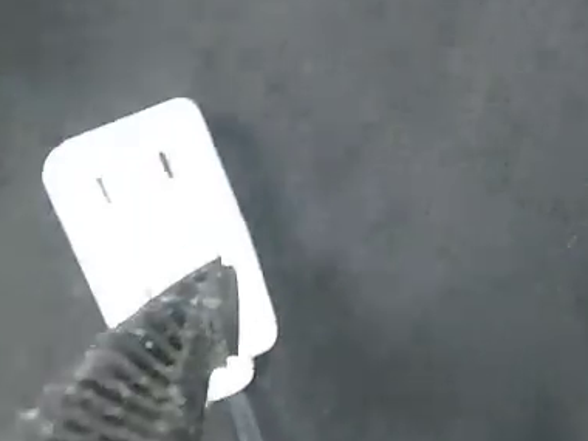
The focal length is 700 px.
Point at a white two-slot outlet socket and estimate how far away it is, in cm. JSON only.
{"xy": [150, 205], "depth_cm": 14.8}
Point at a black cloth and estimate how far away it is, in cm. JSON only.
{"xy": [512, 56], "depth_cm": 15.9}
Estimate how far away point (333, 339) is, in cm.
15.8
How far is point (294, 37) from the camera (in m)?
0.150
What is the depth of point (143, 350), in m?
0.100
